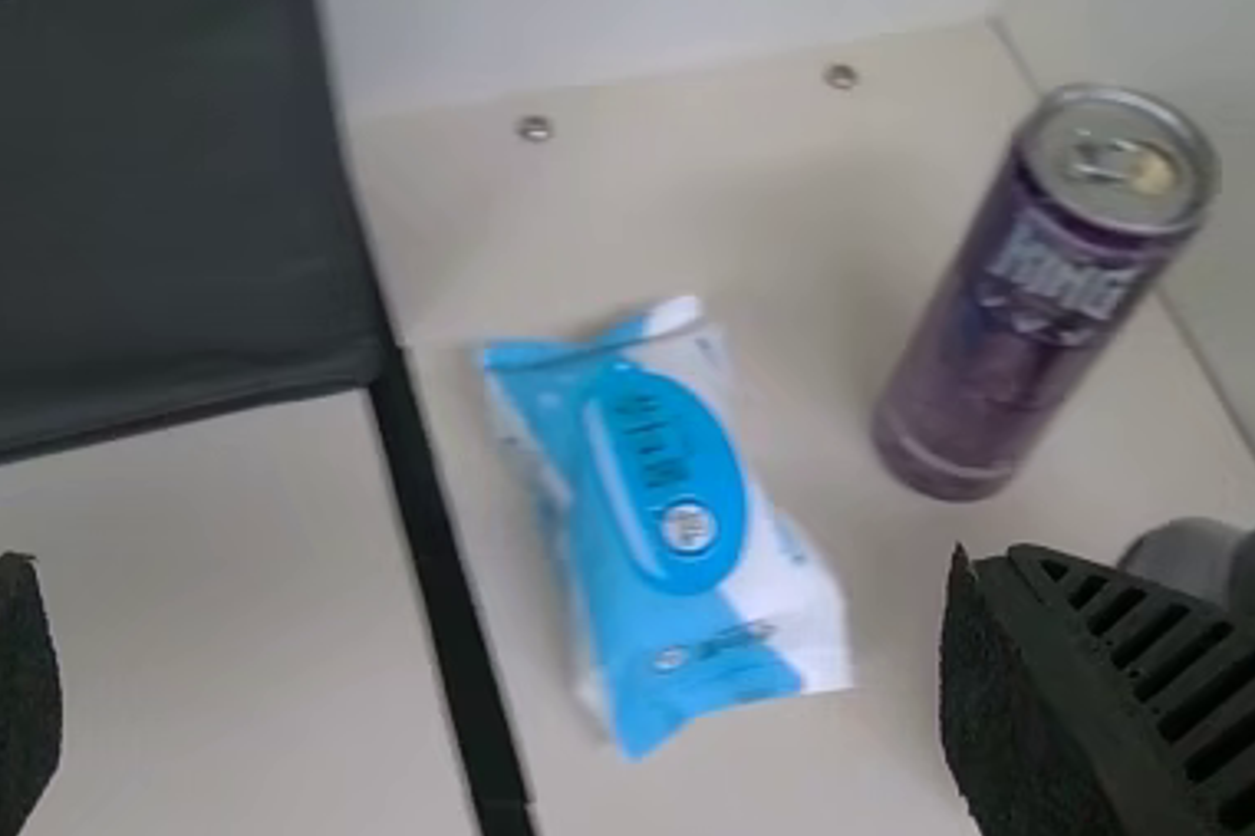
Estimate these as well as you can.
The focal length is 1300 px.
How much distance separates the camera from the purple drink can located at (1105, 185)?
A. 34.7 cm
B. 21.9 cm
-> A.
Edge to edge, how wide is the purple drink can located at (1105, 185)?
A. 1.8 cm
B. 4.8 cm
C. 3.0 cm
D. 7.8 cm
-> B.
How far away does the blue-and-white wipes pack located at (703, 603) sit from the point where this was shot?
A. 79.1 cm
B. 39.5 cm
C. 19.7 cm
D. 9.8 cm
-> B.
